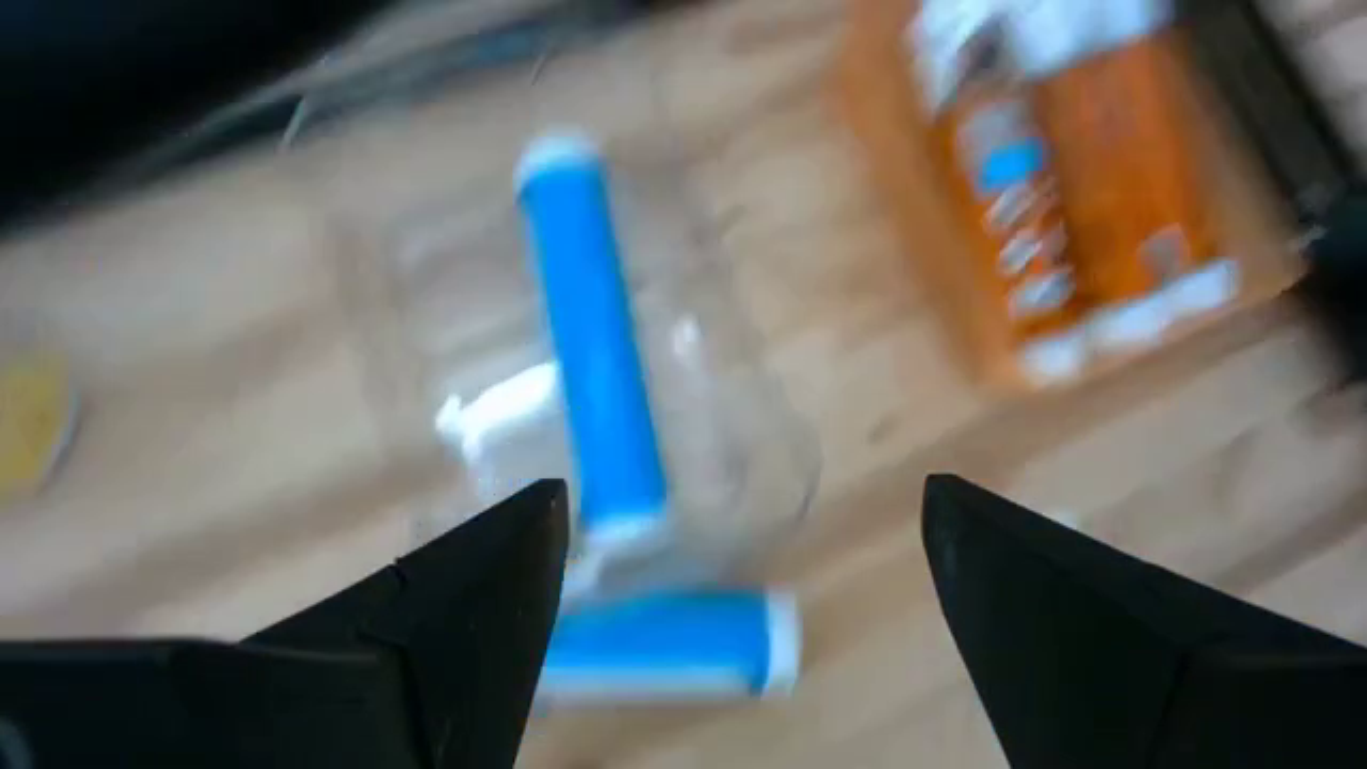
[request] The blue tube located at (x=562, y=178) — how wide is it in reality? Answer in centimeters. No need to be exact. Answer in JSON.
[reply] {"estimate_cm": 4}
